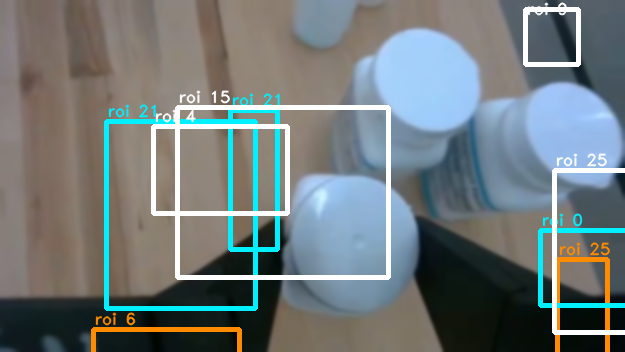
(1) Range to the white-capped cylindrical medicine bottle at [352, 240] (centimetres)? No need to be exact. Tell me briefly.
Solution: Roughly 9 cm from the viewpoint.
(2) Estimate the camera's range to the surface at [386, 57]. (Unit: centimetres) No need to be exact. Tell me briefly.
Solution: 11 cm from the camera.
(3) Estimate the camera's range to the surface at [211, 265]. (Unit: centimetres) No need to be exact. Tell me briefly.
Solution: Roughly 7 cm from the viewpoint.
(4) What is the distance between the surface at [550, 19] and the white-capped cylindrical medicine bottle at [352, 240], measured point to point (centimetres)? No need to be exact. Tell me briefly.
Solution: Looks like 192 cm.
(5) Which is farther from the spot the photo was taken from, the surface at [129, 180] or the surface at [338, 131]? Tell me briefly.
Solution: The surface at [129, 180], I'd say.
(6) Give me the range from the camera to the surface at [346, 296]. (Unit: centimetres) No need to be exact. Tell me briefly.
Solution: Maybe 9 cm.
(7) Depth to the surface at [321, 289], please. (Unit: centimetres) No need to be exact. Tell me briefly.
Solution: 9 cm from the camera.
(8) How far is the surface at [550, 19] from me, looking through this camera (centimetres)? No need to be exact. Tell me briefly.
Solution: 148 cm or so.
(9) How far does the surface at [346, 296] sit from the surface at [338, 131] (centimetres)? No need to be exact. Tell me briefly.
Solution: roughly 10 cm
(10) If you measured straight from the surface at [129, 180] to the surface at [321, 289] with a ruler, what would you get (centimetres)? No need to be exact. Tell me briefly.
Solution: I get 28 cm.
